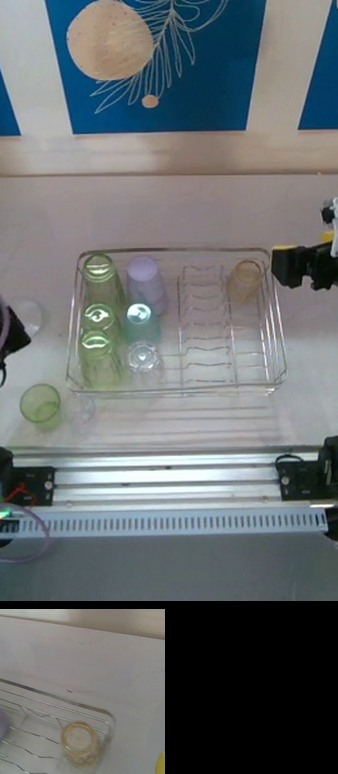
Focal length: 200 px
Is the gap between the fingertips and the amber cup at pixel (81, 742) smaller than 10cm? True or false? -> False.
